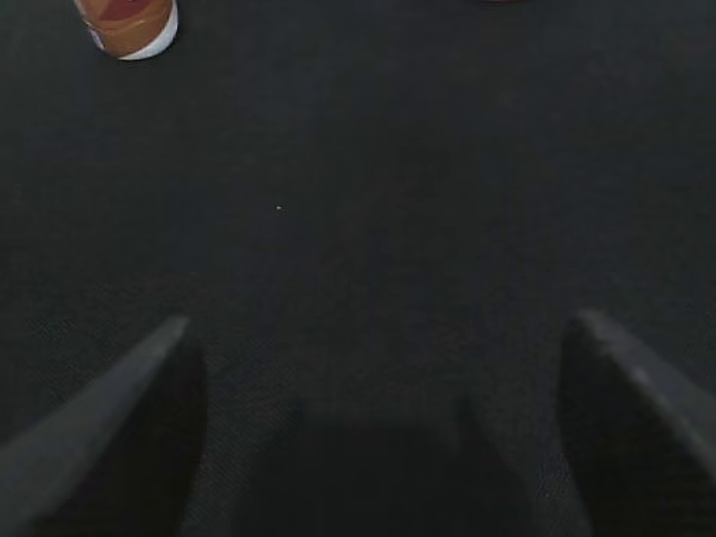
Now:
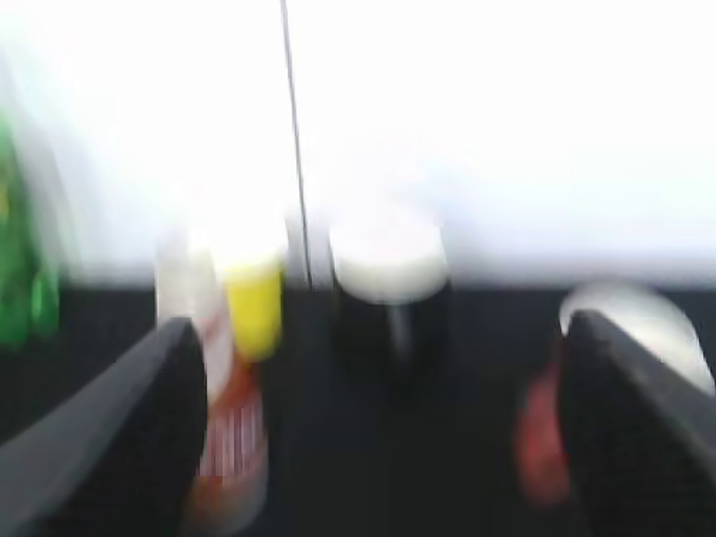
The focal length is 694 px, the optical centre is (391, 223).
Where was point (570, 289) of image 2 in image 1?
out of view
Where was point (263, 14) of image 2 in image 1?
out of view
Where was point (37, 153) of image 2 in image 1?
out of view
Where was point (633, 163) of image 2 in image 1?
out of view
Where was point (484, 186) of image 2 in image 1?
out of view
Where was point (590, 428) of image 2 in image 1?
on the gripper
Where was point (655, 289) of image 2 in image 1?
out of view
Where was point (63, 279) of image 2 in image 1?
out of view
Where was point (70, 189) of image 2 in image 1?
out of view
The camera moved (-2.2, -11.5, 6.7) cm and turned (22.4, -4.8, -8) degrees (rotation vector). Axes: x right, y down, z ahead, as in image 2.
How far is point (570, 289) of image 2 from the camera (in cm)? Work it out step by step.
Match in image 1: out of view, so can't triangulate
Estimated depth ~ 64.1 cm
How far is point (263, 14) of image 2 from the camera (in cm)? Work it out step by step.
Match in image 1: out of view, so can't triangulate
Estimated depth ~ 56.6 cm
